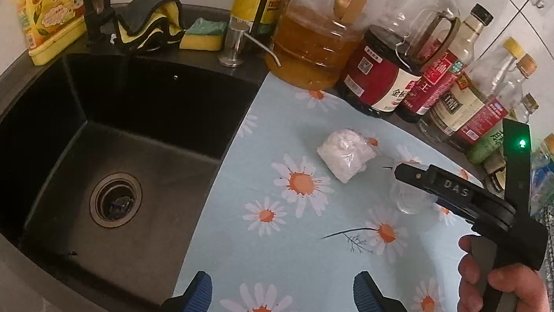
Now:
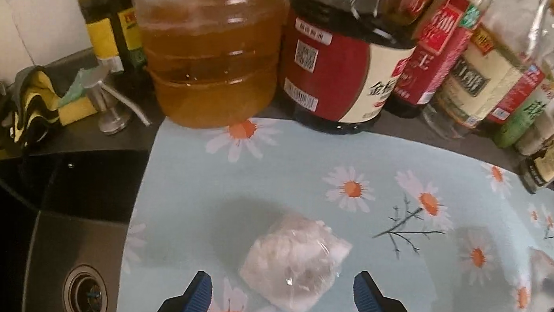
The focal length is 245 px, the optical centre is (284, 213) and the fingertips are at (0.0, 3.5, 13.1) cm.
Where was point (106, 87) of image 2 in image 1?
[248, 36]
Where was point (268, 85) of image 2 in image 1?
[336, 76]
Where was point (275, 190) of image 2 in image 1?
[333, 127]
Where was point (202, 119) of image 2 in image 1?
[295, 79]
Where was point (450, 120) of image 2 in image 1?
[435, 129]
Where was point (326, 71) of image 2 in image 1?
[373, 76]
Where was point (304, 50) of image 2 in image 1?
[365, 62]
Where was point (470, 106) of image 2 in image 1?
[448, 120]
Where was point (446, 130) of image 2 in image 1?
[433, 137]
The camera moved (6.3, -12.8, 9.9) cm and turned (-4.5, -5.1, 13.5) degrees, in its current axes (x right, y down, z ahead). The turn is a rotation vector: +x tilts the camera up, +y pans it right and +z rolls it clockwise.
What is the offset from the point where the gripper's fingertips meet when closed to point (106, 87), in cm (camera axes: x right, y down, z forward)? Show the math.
Match in image 1: (248, 36)
Lens distortion: too large to triangulate
Depth: about 13.7 cm
Right of the camera: about -14.2 cm
Down from the camera: about -10.0 cm
From the fingertips = (right, down, depth) - fingertips = (-14.2, -10.0, 13.7) - (0.0, 3.5, 13.1) = (-14.2, -13.5, 0.6) cm
Between the fingers? no
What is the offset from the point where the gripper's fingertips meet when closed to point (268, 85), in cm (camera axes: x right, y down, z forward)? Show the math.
Match in image 1: (336, 76)
Lens distortion: too large to triangulate
Depth: about 18.7 cm
Right of the camera: about -1.3 cm
Down from the camera: about -10.9 cm
From the fingertips = (right, down, depth) - fingertips = (-1.3, -10.9, 18.7) - (0.0, 3.5, 13.1) = (-1.3, -14.4, 5.6) cm
Between the fingers? no
